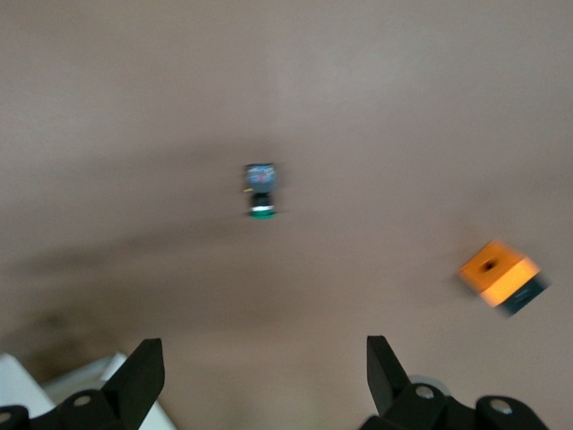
Between the spot at pixel (448,291) and the orange block at (500,276), the greater distance from the camera belongs to the spot at pixel (448,291).
Between the spot at pixel (218,86) and the spot at pixel (372,398), the greater distance from the camera belongs to the spot at pixel (372,398).
Between the spot at pixel (114,118) and the spot at pixel (466,294), the greater distance from the camera belongs to the spot at pixel (466,294).
Between the spot at pixel (153,19) and the spot at pixel (24,219), the greater distance from the camera belongs to the spot at pixel (24,219).
A string stretched from the spot at pixel (153,19) to the spot at pixel (448,291) would measure 61 centimeters.
The Euclidean distance from the spot at pixel (466,294) to the orange block at (500,276) measures 10 centimeters.
